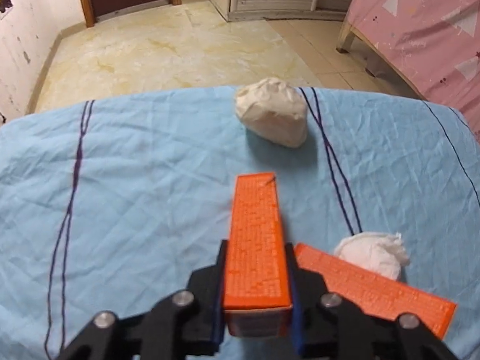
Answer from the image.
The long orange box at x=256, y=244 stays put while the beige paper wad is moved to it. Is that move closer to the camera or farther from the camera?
closer
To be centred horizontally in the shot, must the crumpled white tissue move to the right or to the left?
left
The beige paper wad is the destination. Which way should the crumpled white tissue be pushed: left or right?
left
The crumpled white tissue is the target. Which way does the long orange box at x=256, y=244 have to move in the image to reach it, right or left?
right
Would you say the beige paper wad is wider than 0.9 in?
yes
